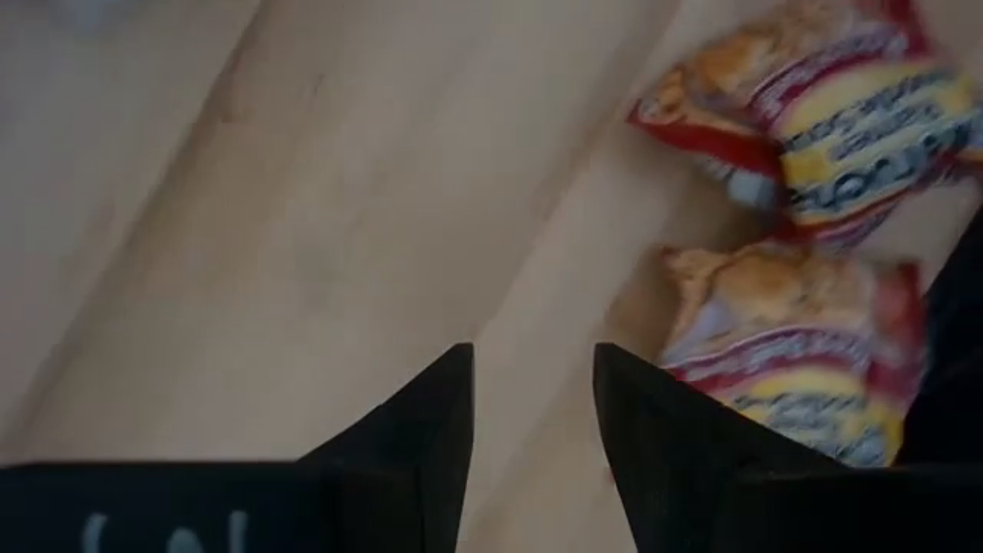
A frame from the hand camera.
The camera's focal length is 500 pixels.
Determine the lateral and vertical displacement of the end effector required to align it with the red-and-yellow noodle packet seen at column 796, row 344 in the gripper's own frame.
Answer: 114mm right, then 39mm down
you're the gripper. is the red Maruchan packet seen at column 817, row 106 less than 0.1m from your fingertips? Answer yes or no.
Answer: No
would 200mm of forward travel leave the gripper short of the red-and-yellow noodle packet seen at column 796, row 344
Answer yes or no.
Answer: No
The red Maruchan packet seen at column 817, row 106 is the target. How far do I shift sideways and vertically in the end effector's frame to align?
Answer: 106mm right, then 54mm up
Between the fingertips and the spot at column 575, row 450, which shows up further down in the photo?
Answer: The spot at column 575, row 450
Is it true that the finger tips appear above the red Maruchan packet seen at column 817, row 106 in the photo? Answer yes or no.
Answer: No
